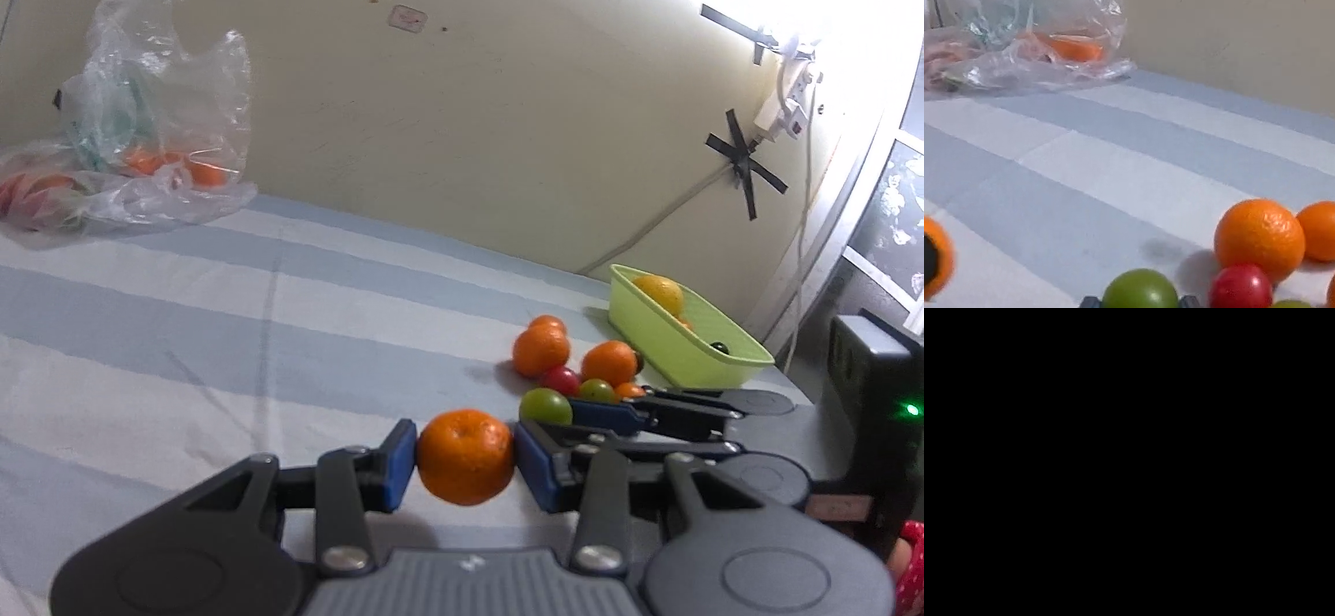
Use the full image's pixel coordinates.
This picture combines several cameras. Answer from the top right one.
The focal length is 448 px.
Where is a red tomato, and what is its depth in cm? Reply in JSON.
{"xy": [1240, 293], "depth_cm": 15.9}
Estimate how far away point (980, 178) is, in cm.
27.5
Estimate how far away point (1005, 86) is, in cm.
41.1
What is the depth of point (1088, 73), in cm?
42.7
